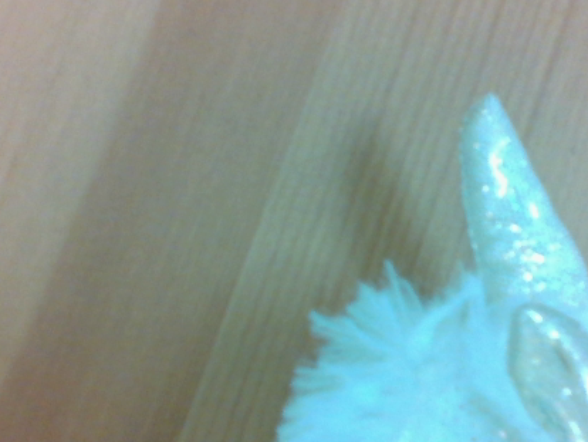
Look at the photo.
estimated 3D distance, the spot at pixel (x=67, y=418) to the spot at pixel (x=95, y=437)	7 mm
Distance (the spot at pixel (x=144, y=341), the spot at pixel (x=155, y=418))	15 mm
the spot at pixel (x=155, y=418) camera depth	170 mm
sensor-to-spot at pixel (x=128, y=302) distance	171 mm
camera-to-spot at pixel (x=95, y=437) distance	168 mm
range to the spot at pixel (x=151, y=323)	172 mm
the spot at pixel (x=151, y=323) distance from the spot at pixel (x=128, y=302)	6 mm
